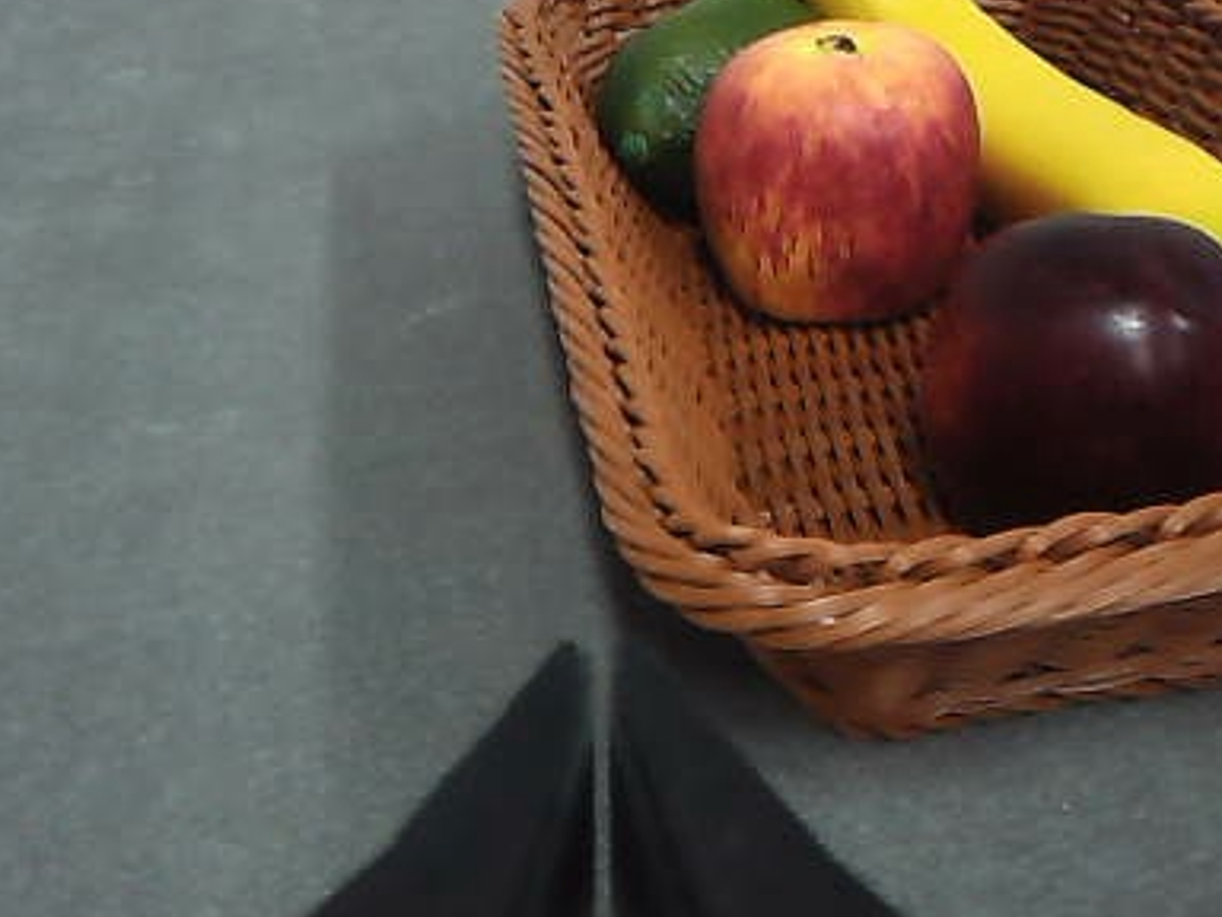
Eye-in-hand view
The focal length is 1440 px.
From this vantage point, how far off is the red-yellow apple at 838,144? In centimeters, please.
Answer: Maybe 32.5 cm.
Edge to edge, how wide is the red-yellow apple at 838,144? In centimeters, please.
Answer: I'd estimate 6.6 cm.
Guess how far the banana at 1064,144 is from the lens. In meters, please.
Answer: About 0.354 m from the camera.
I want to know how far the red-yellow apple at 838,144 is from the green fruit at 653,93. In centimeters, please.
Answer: That's roughly 7.9 cm.
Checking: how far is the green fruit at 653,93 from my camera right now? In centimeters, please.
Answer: It's 39.0 cm away.
